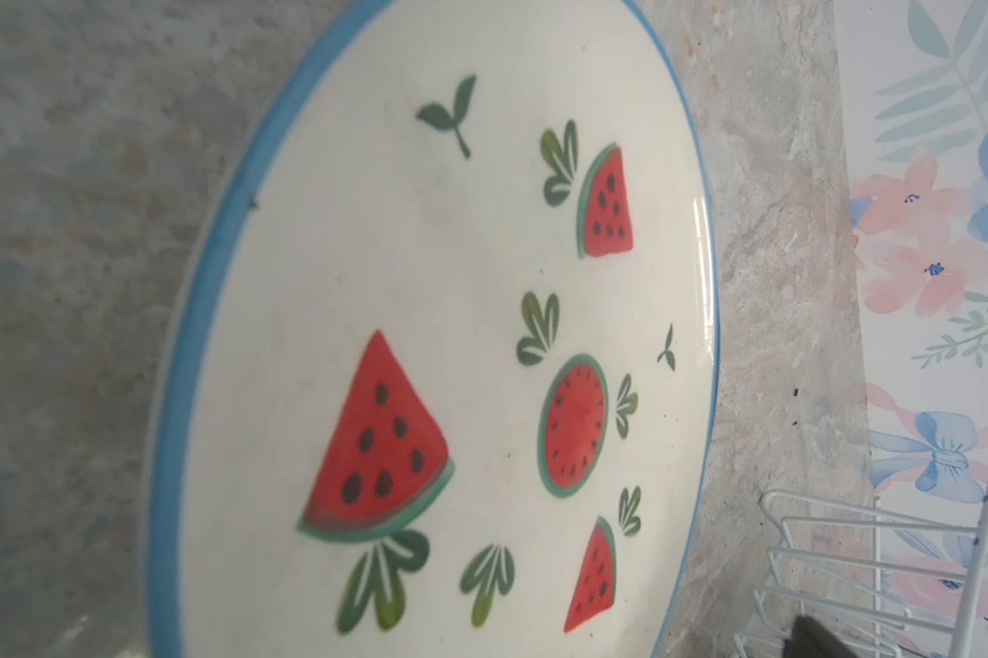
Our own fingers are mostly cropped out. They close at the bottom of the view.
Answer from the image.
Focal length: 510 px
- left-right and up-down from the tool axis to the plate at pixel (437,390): Left by 2.1 centimetres and up by 3.1 centimetres.
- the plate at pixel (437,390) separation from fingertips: 5.2 centimetres.
